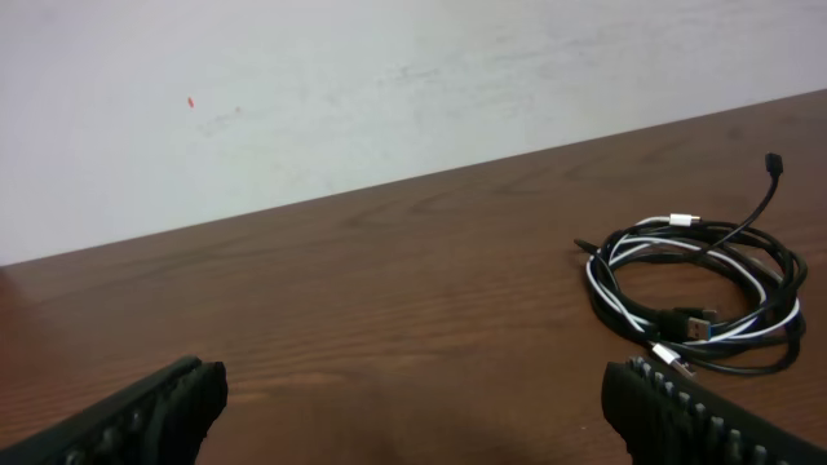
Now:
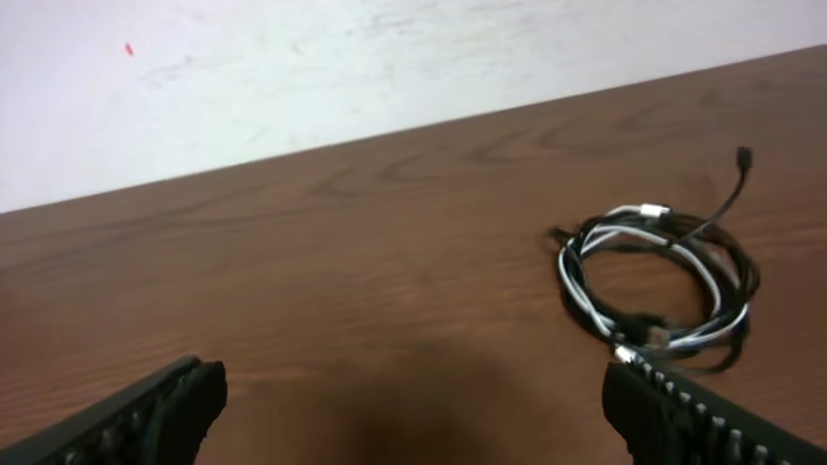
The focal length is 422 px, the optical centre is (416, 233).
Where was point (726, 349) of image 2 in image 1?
[782, 347]
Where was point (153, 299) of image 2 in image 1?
[186, 317]
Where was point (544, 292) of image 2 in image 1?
[573, 301]
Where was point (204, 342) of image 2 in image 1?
[229, 353]
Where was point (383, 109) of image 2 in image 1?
[411, 153]
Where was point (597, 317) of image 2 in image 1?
[630, 317]
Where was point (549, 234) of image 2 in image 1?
[577, 251]
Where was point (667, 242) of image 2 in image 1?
[701, 249]
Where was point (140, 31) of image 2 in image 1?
[201, 87]
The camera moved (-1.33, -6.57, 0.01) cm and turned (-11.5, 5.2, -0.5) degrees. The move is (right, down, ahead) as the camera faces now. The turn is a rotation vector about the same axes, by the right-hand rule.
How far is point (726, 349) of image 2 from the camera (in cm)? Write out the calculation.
In image 1: (782, 347)
Lens distortion: small
Without the rotation = (782, 347) rotated by (11.5, -5.2, 0.5) degrees = (709, 258)
Parallax in y = 258 - 349 = -91 px
Pixels from centre = 258 - 233 = 25 px
Depth = (focal length * move down - pixels from centre * move ahead) / parallax = (422 * (-6.57) - 25 * 0.01) / (-91) = (-2772.54 - 0.25) / (-91) = -2772.79 / (-91) = 30.5 cm
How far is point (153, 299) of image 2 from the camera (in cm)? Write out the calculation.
In image 1: (186, 317)
Lens distortion: small
Without the rotation = (186, 317) rotated by (11.5, -5.2, 0.5) degrees = (138, 231)
Parallax in y = 231 - 299 = -68 px
Pixels from centre = 231 - 233 = -2 px
Depth = (focal length * move down - pixels from centre * move ahead) / parallax = (422 * (-6.57) - (-2) * 0.01) / (-68) = (-2772.54 - (-0.02)) / (-68) = -2772.52 / (-68) = 40.8 cm
